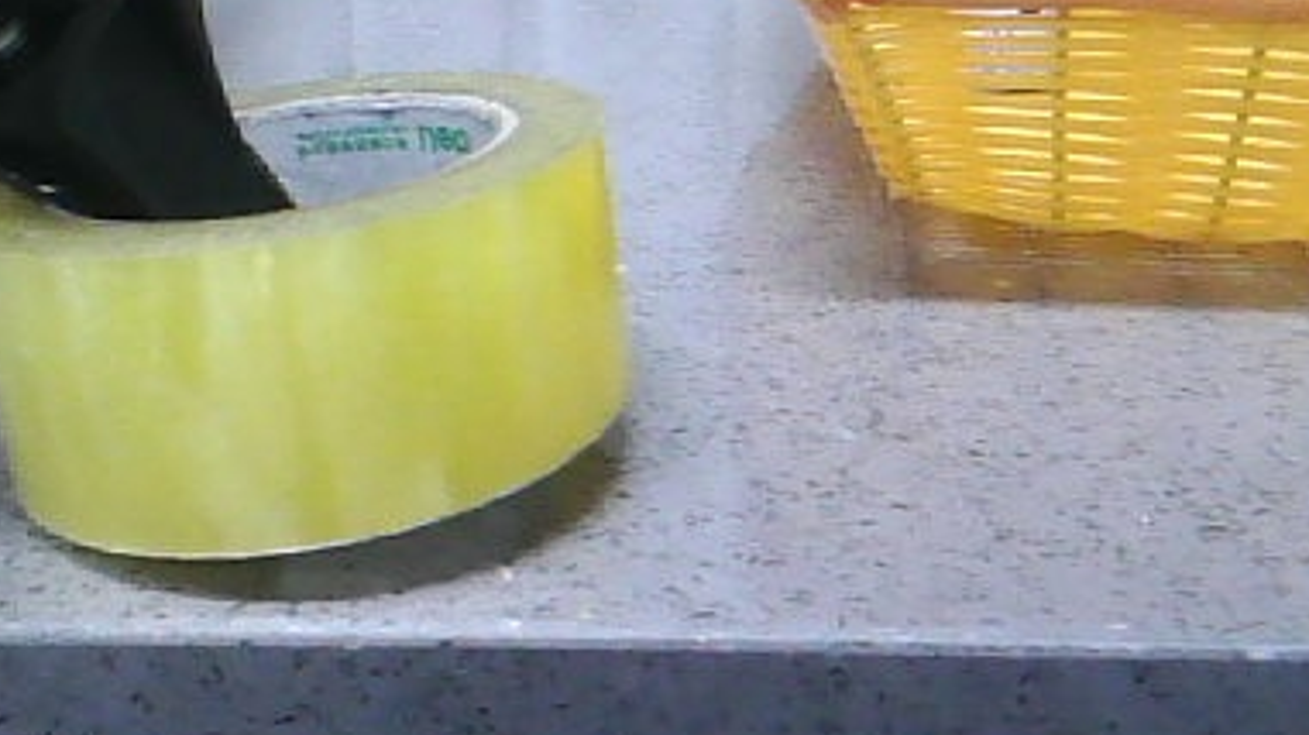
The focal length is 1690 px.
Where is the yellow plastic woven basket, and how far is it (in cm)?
(1114, 94), 34.7 cm
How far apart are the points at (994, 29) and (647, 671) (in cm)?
16.1
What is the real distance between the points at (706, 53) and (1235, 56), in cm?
55.8
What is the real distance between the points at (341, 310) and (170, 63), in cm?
7.8
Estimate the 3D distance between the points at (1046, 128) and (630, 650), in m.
0.17
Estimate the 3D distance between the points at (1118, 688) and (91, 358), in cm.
16.0
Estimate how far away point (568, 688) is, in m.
0.25
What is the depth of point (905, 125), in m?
0.36
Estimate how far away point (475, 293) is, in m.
0.25
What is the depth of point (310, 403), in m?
0.25
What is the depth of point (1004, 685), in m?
0.25
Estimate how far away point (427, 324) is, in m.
0.25
